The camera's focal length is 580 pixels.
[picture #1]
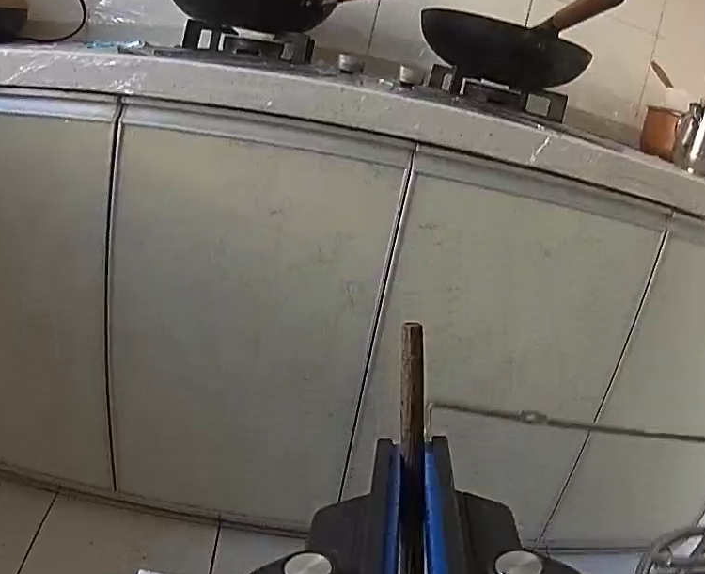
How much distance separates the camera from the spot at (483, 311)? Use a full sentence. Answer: The distance between the lens and the spot at (483, 311) is 32.0 in.
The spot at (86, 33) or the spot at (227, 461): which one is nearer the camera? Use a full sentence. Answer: Comparing how far the spot at (86, 33) and the spot at (227, 461) are from the camera, the nearer is the spot at (227, 461).
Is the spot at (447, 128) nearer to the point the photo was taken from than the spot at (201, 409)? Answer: yes
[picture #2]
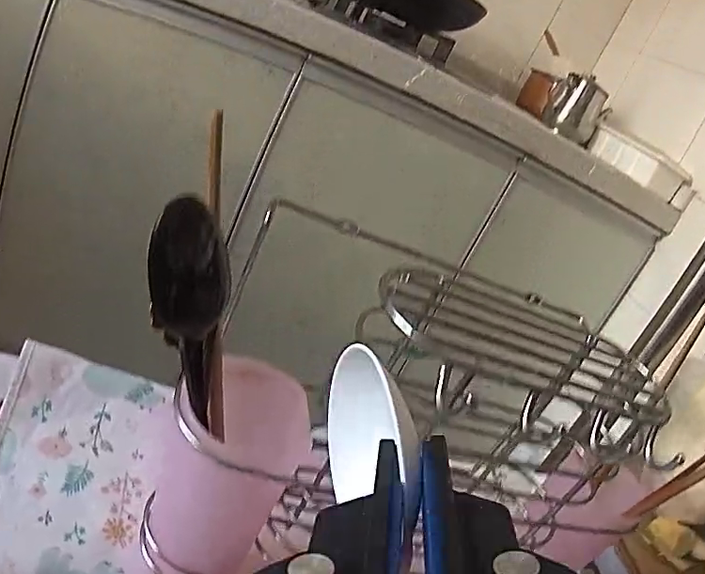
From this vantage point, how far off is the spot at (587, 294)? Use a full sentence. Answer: Along the camera's viewing axis, the spot at (587, 294) is 43.2 in out.
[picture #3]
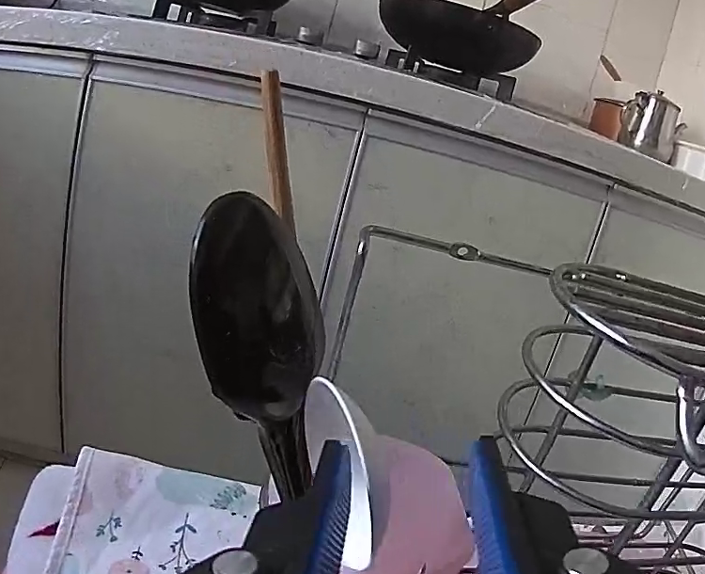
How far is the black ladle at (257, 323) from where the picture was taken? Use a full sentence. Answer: From the viewpoint of this photo, the black ladle at (257, 323) is 5.1 in away.
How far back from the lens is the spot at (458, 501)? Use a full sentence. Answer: In this image, the depth of the spot at (458, 501) is roughly 6.5 in.
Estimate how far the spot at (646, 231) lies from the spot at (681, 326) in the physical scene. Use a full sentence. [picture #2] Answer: Going straight from the spot at (681, 326) to the spot at (646, 231) covers 22.9 in.
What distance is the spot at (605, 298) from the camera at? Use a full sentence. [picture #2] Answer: Along the camera's viewing axis, the spot at (605, 298) is 43.6 in out.
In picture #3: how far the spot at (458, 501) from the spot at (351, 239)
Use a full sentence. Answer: The vector from the spot at (458, 501) to the spot at (351, 239) has a length of 26.5 in.
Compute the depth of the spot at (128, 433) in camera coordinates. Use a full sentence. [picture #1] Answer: As far as I can tell, the spot at (128, 433) is 34.8 in from the camera.
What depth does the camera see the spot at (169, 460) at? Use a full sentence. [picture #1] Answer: Seen from the camera, the spot at (169, 460) lies at a depth of 35.7 in.
